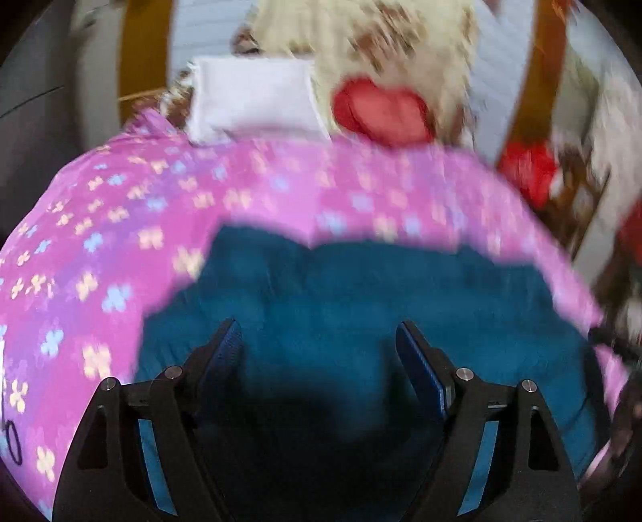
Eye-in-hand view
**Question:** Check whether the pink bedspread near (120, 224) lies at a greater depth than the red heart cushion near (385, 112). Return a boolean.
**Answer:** false

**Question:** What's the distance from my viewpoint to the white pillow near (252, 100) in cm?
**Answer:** 57.9 centimetres

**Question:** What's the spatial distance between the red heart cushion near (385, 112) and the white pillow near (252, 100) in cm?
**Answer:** 52.5 centimetres

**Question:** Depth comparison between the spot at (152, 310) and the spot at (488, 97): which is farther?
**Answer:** the spot at (488, 97)

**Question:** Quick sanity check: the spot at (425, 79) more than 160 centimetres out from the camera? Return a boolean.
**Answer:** false

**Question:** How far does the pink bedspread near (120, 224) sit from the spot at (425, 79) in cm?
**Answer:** 117.2 centimetres

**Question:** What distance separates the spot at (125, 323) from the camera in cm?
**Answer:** 18.4 centimetres

